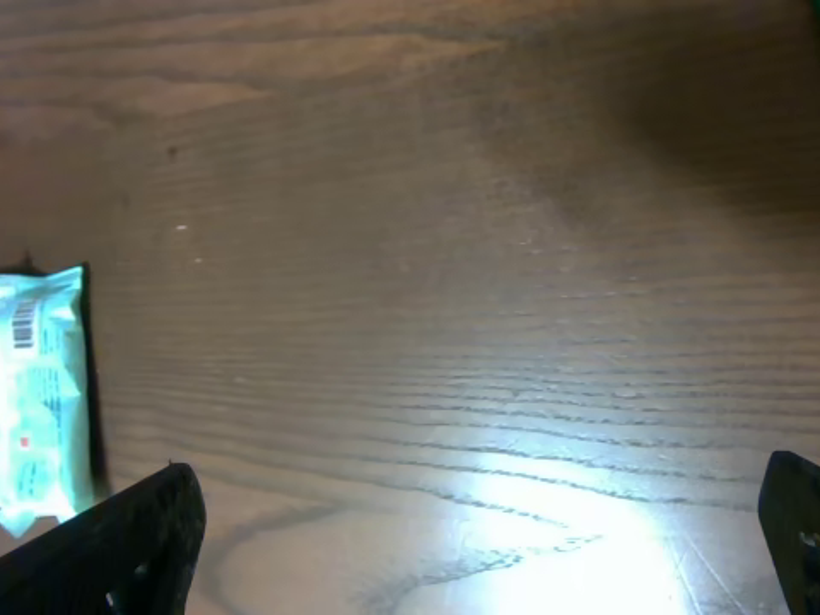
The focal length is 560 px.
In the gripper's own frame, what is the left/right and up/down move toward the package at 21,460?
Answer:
left by 223 mm and down by 112 mm
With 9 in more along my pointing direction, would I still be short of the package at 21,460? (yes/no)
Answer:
no
